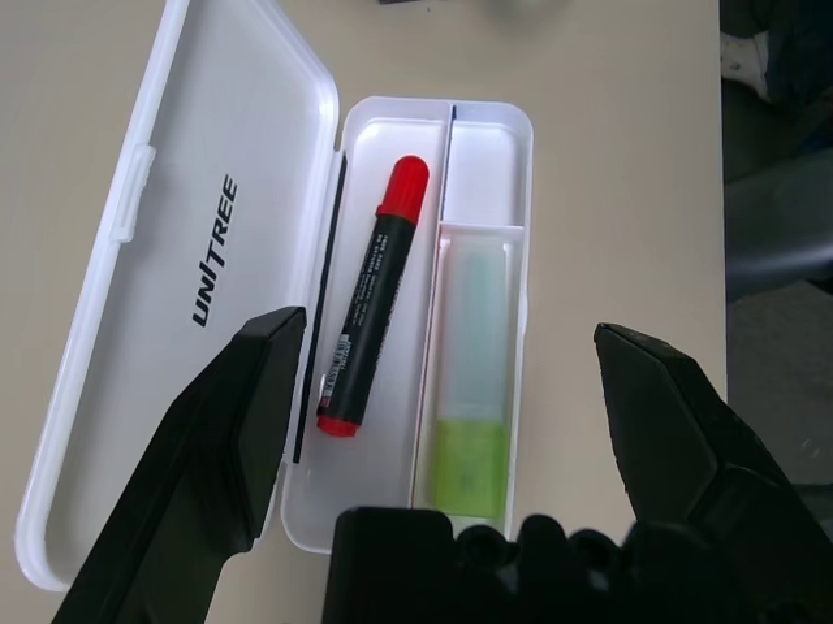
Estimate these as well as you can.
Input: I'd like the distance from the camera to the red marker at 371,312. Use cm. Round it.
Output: 21
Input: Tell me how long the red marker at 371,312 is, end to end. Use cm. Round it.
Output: 12
